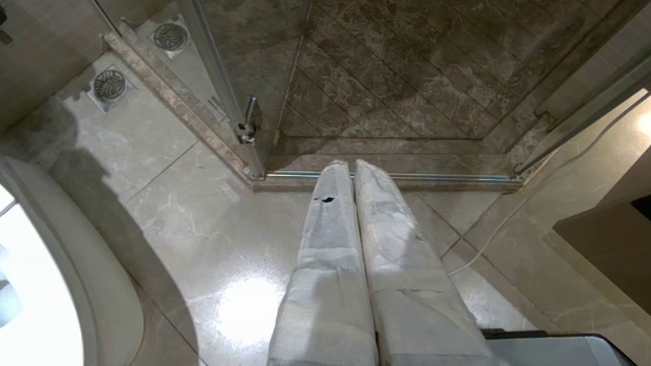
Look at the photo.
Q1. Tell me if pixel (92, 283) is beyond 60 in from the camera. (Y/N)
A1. N

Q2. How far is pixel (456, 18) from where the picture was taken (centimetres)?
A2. Roughly 120.2 cm

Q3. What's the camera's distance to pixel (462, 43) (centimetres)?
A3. Roughly 117.9 cm

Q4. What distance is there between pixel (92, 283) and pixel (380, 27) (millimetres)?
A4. Roughly 905 mm

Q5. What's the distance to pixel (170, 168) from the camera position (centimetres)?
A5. Roughly 108.7 cm

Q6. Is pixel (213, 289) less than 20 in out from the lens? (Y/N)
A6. N

